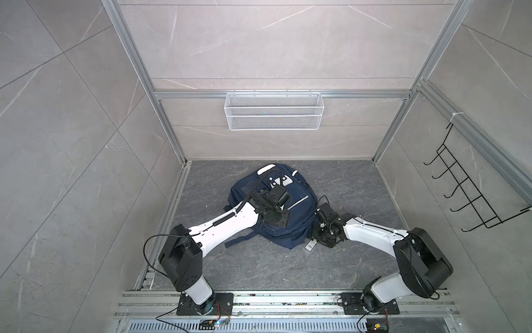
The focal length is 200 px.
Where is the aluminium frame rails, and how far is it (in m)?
(424, 89), 0.842 m
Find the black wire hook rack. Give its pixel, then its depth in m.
(489, 218), 0.591 m
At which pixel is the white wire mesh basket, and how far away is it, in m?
(241, 115), 0.956 m
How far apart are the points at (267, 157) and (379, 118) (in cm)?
65.1
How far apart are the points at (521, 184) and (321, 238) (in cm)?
57.4
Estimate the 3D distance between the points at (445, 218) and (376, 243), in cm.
46.9
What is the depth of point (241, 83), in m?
0.913
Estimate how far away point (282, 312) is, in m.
0.741
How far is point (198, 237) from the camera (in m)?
0.456
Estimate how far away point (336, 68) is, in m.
0.864
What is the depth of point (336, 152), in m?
1.230
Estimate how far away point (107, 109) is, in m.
0.688
